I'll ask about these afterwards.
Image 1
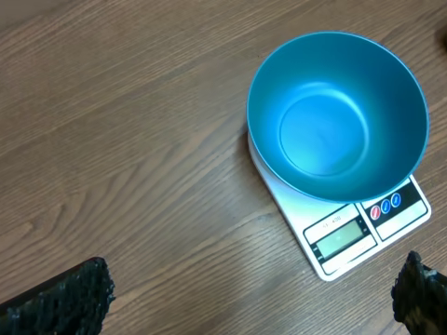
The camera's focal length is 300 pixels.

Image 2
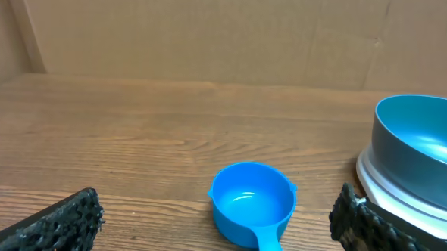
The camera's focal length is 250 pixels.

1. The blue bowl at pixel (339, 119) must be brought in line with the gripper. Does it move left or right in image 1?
left
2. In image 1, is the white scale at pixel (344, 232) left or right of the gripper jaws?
right
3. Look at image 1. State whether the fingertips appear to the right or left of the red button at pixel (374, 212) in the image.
left
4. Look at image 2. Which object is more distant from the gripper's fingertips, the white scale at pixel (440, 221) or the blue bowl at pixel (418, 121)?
blue bowl
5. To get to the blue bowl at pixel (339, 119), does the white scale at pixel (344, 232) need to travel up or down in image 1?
up
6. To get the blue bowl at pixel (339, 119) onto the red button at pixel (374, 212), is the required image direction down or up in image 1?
down
